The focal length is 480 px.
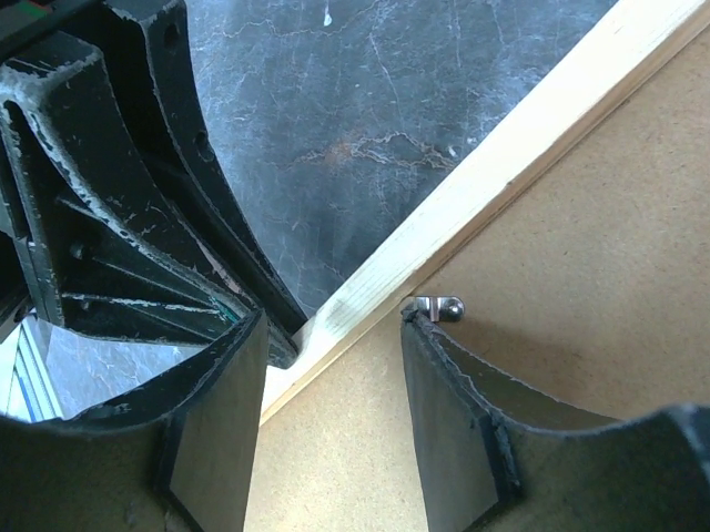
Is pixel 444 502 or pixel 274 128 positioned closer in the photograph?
pixel 444 502

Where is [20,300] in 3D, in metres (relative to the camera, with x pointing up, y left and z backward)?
(-0.011, 0.104, -0.144)

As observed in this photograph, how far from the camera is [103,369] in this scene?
14.03 inches

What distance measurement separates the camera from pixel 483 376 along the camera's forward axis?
0.09m

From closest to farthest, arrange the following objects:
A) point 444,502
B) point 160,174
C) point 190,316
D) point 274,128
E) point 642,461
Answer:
point 642,461 → point 444,502 → point 160,174 → point 190,316 → point 274,128

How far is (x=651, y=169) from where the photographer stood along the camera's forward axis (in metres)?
0.11

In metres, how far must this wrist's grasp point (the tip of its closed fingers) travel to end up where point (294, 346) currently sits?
0.03

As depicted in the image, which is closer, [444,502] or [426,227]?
[444,502]

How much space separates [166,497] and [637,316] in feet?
0.35

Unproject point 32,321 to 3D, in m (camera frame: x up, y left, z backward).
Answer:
(-0.060, 0.343, -0.495)

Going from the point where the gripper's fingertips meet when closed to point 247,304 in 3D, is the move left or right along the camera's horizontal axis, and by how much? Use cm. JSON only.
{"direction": "left", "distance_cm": 2.9}

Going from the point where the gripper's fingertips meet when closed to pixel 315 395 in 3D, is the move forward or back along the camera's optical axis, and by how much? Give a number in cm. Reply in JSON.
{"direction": "forward", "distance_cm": 3.5}

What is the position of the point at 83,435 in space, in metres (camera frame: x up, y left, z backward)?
(-0.015, 0.024, -0.042)

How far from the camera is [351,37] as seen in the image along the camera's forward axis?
186 mm

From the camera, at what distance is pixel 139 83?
0.399ft

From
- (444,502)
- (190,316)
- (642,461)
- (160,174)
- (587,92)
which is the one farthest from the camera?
(190,316)

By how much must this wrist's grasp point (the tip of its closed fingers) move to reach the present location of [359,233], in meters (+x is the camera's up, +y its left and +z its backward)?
(0.030, -0.008, -0.034)

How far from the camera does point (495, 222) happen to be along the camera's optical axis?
0.446 ft

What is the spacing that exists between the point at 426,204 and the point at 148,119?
0.08 m

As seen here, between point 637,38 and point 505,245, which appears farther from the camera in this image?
point 505,245

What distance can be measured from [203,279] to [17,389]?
528mm

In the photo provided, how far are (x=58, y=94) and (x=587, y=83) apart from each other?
116mm

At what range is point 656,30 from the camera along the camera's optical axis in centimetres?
10.7

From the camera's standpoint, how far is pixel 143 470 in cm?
5.4

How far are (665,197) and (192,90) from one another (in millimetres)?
126

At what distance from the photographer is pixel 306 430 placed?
0.619ft

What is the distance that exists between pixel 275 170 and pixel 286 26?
0.06 meters
